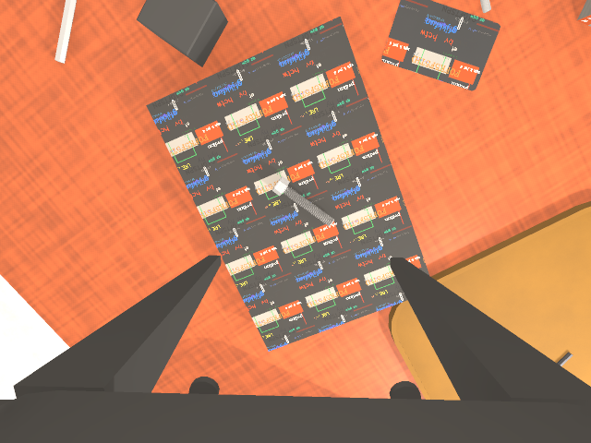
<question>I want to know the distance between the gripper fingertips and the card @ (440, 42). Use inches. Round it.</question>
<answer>I'd put it at 9 inches.</answer>
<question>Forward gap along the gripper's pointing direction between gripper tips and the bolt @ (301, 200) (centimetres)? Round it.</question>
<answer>It's 12 centimetres.</answer>
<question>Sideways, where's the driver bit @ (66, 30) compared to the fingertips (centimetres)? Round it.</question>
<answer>Should be 20 centimetres to the left.</answer>
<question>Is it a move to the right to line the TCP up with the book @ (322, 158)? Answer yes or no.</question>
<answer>Yes</answer>
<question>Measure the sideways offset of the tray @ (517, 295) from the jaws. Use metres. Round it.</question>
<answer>It's 0.21 metres to the right.</answer>
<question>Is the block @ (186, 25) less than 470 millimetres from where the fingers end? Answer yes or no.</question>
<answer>Yes</answer>
